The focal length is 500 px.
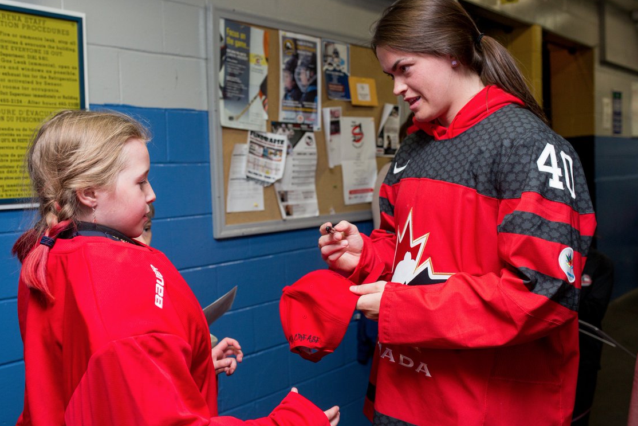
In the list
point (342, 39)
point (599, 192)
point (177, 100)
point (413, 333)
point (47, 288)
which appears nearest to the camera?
point (47, 288)

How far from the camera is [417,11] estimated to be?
45.8 inches

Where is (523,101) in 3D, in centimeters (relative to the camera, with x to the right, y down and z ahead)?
(49, -27, 120)

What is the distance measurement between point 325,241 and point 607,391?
9.94 ft

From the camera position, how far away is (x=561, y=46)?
4.86 m

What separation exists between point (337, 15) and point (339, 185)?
0.84 m

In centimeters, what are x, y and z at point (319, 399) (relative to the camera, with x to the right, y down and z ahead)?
(0, 92, 249)

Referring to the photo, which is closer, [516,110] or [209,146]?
[516,110]

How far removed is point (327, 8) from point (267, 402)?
73.3 inches

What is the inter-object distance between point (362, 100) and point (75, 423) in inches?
85.2

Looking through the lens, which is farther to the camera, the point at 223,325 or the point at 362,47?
the point at 362,47

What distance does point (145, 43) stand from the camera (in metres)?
1.80

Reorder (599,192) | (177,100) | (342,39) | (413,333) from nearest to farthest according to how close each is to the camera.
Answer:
(413,333), (177,100), (342,39), (599,192)

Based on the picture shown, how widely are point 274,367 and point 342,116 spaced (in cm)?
125

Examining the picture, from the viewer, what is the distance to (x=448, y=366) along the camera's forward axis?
111 cm

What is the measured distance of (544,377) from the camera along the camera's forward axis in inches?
42.8

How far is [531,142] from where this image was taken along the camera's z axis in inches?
40.2

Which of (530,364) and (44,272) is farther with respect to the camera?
(530,364)

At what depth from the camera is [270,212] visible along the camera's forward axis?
7.34 ft

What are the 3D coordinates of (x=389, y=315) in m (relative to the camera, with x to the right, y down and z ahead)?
(0.14, 0.21, 1.05)

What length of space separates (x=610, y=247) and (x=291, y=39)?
14.3ft

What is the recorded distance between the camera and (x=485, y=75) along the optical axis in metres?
1.22

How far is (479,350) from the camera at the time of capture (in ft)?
3.58
